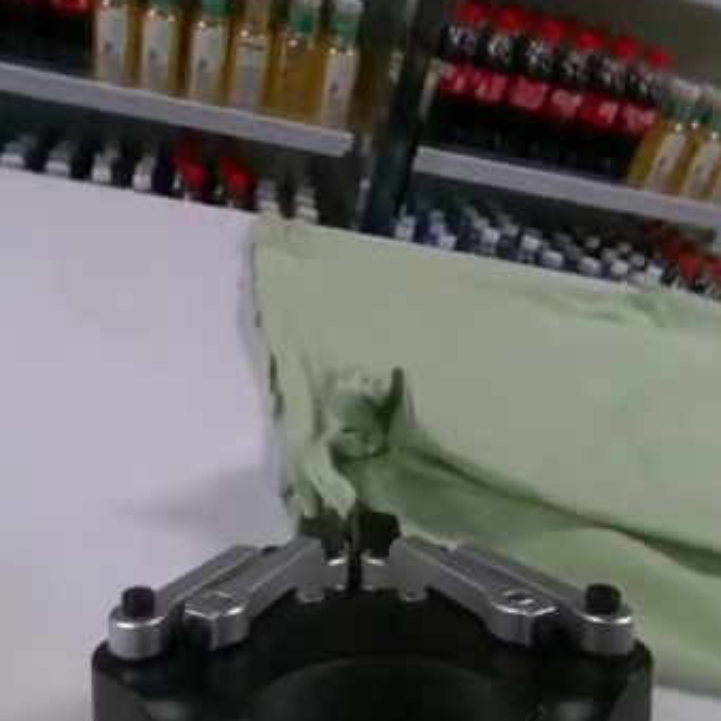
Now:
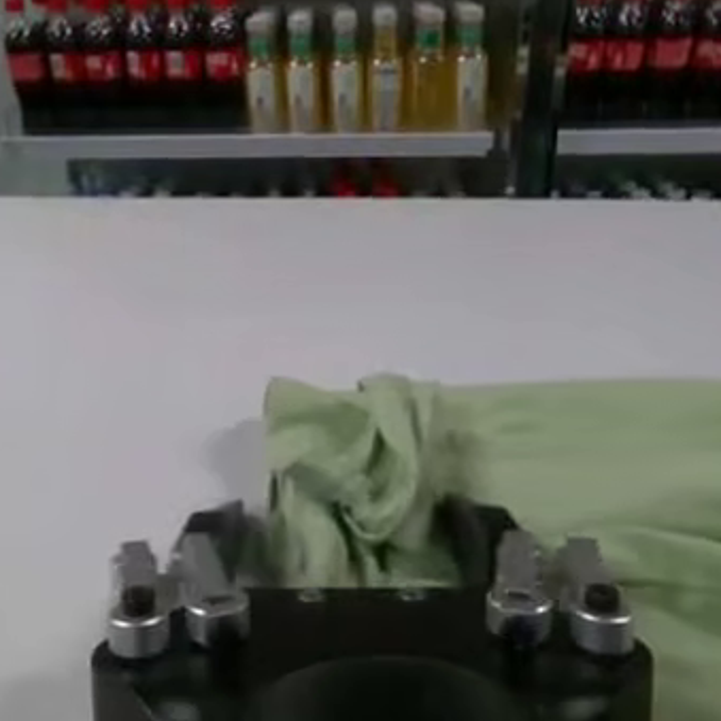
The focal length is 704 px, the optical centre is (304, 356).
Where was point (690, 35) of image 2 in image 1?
[548, 80]
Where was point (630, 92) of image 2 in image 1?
[487, 122]
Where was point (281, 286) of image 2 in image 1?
[113, 318]
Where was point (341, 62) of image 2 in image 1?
[205, 24]
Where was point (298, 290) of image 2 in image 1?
[135, 328]
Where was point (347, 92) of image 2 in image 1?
[208, 58]
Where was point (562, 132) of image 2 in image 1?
[421, 149]
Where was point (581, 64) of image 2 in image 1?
[448, 85]
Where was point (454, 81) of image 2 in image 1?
[321, 73]
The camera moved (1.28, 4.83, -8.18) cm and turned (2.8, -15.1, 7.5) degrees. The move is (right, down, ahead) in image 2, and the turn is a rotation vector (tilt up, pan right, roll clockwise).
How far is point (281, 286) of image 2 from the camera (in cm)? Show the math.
In image 1: (113, 318)
Lens distortion: small
Without the rotation = (113, 318) rotated by (-2.8, 15.1, -7.5) degrees = (302, 366)
Shift in y = 366 − 286 = 80 px
Pixels from centre = 366 − 356 = 10 px
Depth = (focal length × move down − pixels from centre × move ahead) ÷ shift = (704 × 4.83 − 10 × (-8.18)) ÷ 80 = (3400.32 − (-81.8)) ÷ 80 = 3482.12 ÷ 80 = 43.5 cm
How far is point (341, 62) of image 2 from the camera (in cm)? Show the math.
In image 1: (205, 24)
Lens distortion: small
Without the rotation = (205, 24) rotated by (-2.8, 15.1, -7.5) degrees = (352, 71)
Shift in x = 352 − 341 = 11 px
Pixels from centre = 352 − 304 = 48 px
Depth = (focal length × move right − pixels from centre × move ahead) ÷ shift = (704 × 1.28 − 48 × (-8.18)) ÷ 11 = (901.12 − (-392.64)) ÷ 11 = 1293.76 ÷ 11 = 117.6 cm
